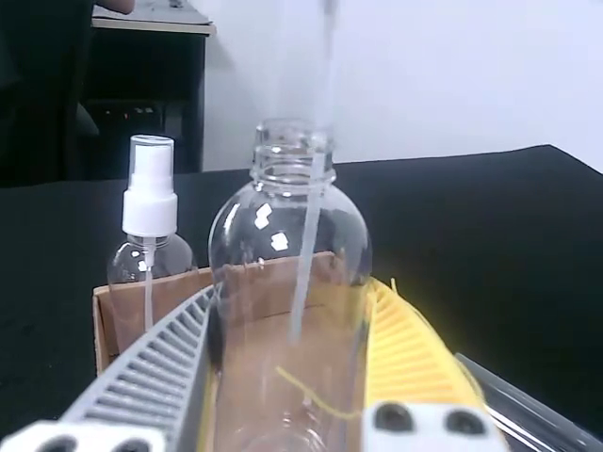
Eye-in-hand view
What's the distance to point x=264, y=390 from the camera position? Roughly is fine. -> ~10 cm
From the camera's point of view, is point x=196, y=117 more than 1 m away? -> yes
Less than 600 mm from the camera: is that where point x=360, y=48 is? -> no
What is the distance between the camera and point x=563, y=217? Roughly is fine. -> ~51 cm
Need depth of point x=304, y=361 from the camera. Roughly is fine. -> ~10 cm
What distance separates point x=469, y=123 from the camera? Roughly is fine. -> ~82 cm
